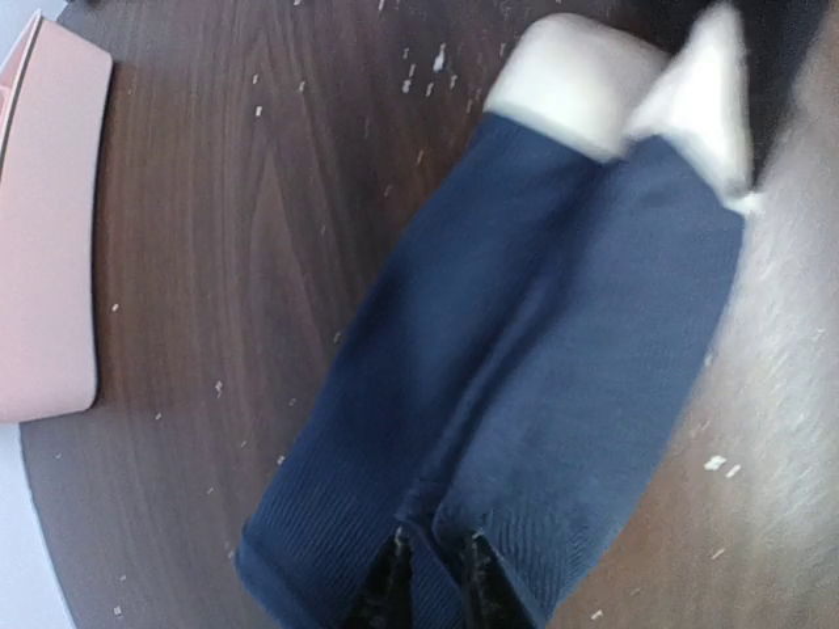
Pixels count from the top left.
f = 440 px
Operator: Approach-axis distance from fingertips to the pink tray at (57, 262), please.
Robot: 14.0 cm.
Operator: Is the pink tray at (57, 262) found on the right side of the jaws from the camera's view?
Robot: No.
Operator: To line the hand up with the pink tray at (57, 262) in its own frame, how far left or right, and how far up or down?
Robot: 23.7 cm to the left, then 3.9 cm up.
